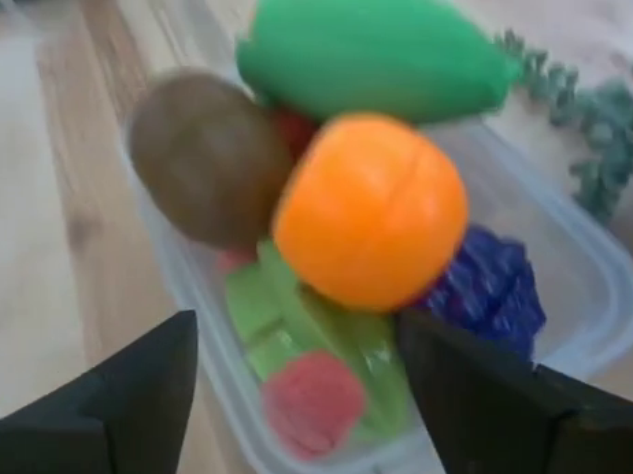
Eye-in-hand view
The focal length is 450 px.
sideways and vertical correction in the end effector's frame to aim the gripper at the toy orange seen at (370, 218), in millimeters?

16mm right, then 25mm up.

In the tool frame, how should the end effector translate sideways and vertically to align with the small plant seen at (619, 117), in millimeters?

117mm right, then 45mm up.

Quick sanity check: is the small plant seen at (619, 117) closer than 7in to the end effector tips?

Yes.

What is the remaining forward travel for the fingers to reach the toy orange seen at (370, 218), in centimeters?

0.7cm.

